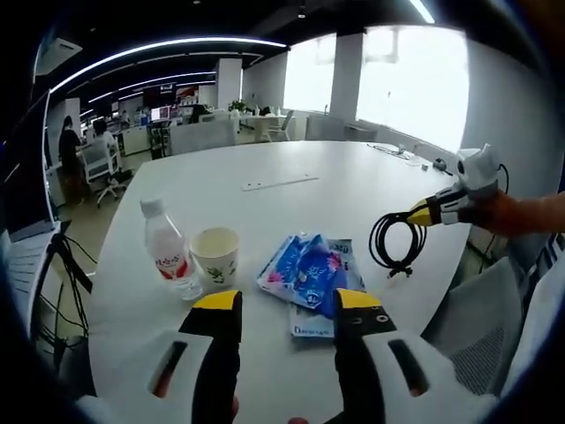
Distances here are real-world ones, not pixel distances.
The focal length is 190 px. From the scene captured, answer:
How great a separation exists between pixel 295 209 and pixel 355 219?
163mm

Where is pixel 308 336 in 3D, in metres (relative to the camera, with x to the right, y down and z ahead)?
(0.026, 0.157, 0.193)

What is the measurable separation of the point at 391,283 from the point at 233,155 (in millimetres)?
871

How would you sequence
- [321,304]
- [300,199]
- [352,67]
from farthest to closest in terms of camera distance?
[352,67] → [300,199] → [321,304]

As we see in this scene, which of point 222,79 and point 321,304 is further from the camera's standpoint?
point 222,79

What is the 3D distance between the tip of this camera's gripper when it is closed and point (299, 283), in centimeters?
15.8

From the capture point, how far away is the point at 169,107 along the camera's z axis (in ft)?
7.753

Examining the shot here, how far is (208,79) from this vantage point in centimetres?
497.4

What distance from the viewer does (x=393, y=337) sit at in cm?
5.7

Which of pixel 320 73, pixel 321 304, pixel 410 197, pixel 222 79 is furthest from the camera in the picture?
pixel 222 79

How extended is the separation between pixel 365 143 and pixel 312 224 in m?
1.472

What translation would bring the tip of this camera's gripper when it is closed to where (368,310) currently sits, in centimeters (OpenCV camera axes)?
(4.7, 0.4, -4.0)

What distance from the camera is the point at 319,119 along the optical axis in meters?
2.207

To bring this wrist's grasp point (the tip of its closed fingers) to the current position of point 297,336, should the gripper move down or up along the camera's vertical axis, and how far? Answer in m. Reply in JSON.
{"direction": "down", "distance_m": 0.106}

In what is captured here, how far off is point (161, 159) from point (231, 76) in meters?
5.569

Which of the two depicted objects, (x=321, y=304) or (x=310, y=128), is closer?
(x=321, y=304)

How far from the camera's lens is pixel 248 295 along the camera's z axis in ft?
0.879

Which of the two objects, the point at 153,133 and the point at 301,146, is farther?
the point at 153,133

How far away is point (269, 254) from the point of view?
0.349 meters

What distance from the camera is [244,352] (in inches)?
7.38

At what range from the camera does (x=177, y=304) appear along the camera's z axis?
0.753ft

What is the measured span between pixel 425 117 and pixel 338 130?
126.1 centimetres

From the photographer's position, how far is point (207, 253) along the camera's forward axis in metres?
0.262

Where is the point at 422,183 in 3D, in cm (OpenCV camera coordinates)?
(73.7, -15.0, 82.1)

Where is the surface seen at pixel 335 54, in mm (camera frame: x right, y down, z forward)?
(850, -2827, 2404)

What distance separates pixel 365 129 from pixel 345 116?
1.861ft

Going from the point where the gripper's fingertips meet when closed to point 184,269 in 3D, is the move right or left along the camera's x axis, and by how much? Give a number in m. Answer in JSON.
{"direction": "left", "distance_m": 0.132}
